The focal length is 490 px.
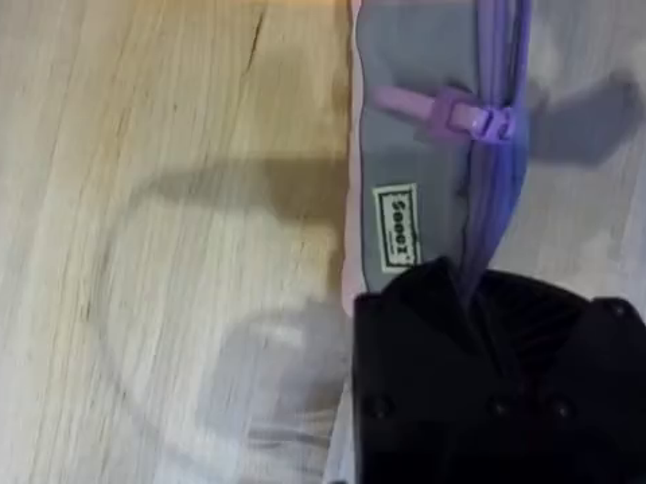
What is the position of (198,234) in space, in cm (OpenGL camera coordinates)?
(-6.8, 0.4, -27.4)

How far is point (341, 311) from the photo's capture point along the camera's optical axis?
274 millimetres

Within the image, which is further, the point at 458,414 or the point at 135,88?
the point at 135,88

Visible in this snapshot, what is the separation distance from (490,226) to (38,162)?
0.24 metres

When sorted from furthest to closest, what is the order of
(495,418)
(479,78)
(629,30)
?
(629,30) → (479,78) → (495,418)

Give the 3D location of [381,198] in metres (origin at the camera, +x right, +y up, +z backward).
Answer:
(0.024, 0.018, -0.202)

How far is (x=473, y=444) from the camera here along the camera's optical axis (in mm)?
108

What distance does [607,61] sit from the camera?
274mm

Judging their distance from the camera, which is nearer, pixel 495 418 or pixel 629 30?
pixel 495 418

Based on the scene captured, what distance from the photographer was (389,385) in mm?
131

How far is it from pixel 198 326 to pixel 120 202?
0.263 feet

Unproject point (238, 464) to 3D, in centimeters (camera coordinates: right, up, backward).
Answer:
(-4.7, -12.4, -27.5)

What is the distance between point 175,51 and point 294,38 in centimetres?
6.5

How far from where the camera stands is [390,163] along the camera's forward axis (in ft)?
0.65

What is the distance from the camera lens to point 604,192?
27.4 cm

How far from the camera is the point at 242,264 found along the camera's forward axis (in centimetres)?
27.4

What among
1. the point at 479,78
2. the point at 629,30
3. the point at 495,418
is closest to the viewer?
the point at 495,418

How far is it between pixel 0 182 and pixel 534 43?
0.30 metres

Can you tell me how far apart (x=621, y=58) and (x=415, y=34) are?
0.526 feet

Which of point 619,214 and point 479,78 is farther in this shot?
point 619,214

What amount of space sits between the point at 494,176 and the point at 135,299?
200 mm

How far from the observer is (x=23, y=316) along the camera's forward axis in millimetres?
275

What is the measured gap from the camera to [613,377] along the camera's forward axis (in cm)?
12.9
